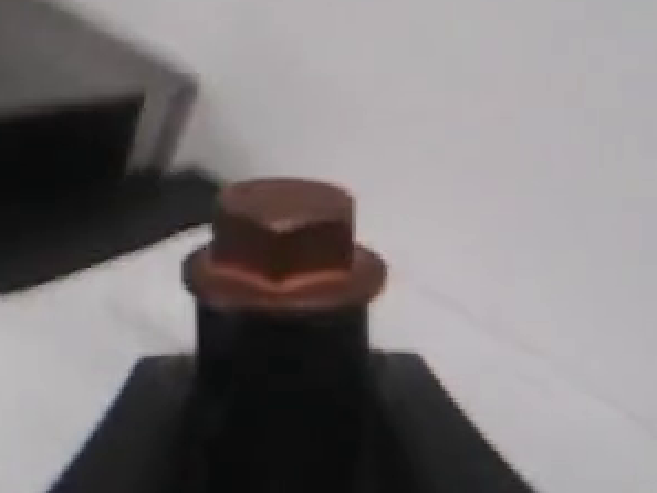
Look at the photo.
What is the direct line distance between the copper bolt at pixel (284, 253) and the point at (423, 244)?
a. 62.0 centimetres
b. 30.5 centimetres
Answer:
a.
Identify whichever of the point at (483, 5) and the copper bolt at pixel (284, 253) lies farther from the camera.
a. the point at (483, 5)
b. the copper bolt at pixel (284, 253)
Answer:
a.
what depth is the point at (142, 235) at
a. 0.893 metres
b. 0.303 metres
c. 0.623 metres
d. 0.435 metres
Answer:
c.
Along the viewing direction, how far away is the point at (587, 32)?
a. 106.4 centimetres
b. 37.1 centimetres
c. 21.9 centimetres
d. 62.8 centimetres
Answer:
d.
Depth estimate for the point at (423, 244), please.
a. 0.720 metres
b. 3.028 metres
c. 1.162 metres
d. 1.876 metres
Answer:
a.
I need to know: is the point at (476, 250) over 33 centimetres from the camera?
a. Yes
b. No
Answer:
a.
